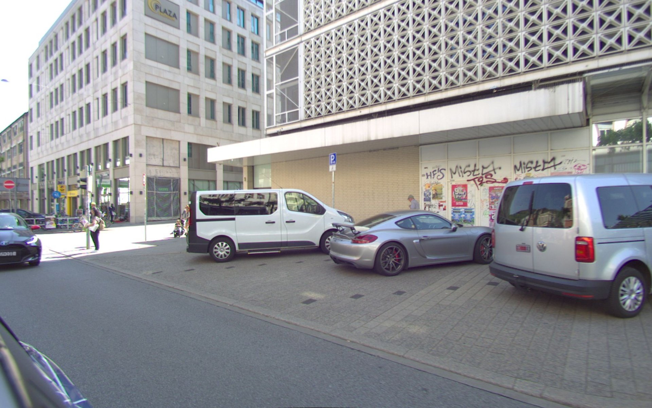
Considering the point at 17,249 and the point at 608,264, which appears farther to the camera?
the point at 17,249

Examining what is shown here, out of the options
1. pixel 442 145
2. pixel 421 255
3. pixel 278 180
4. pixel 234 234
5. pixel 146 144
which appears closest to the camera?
pixel 421 255

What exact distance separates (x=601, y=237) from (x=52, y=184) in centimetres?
5963

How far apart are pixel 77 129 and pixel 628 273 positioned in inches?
1938

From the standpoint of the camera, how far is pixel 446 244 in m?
7.20

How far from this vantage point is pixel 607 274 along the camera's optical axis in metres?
3.97

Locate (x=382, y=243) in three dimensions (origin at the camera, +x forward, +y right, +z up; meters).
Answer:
(6.67, 1.21, -0.77)

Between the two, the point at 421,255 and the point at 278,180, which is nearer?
the point at 421,255

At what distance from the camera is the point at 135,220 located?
30287 mm

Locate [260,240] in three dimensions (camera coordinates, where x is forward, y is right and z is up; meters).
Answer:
(9.23, -1.65, -1.00)

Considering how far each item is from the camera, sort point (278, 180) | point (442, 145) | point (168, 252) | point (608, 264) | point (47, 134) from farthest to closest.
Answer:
point (47, 134), point (278, 180), point (442, 145), point (168, 252), point (608, 264)

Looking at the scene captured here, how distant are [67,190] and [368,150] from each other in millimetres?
43853

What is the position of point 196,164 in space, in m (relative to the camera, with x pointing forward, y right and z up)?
(35.15, -12.93, 3.83)

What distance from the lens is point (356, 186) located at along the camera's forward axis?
16.0 m

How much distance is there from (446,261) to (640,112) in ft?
26.4

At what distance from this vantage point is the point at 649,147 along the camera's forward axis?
9.69 meters

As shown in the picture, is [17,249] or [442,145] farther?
[442,145]

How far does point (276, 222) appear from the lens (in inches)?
367

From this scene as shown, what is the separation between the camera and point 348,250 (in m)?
6.90

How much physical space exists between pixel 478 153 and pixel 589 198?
900cm

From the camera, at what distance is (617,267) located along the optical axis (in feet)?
13.1

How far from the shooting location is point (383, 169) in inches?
595

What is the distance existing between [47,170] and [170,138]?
29.8m
